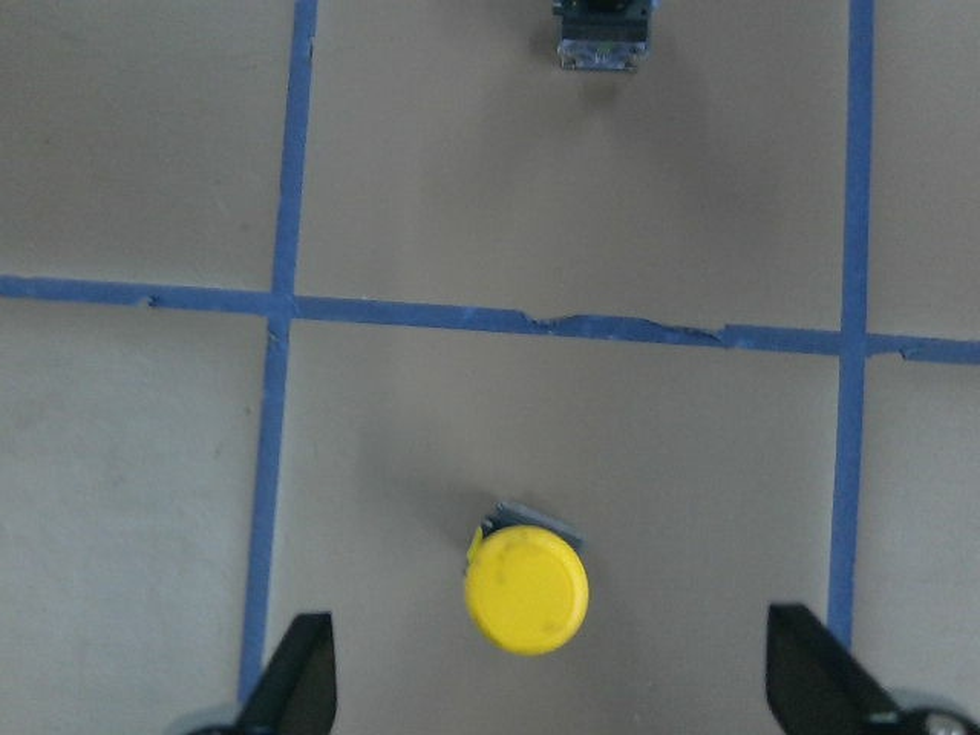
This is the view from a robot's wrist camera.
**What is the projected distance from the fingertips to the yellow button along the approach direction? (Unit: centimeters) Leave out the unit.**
5.9

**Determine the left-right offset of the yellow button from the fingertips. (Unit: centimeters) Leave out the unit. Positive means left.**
0.2

